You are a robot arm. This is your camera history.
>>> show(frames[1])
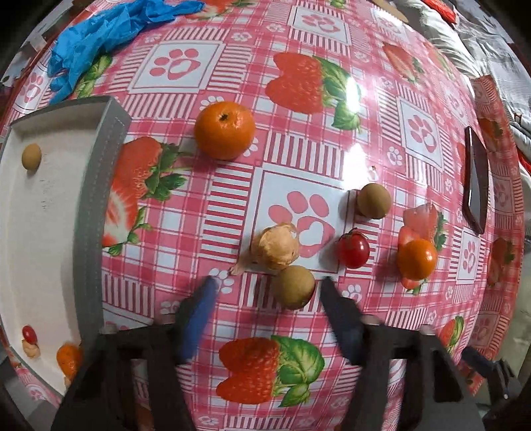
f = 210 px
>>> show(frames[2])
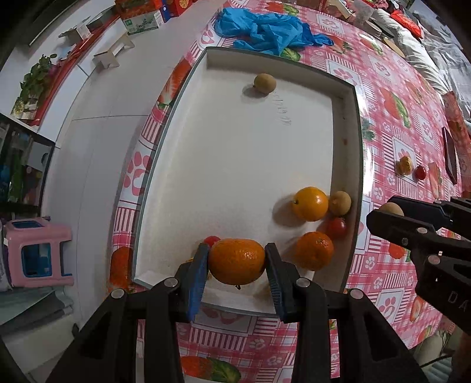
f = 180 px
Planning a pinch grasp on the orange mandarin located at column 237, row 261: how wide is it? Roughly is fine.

0.03 m

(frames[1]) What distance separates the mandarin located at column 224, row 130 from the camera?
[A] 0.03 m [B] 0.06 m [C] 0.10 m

C

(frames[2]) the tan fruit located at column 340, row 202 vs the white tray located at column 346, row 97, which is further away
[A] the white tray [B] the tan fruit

A

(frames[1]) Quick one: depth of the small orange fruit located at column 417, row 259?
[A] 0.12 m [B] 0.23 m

A

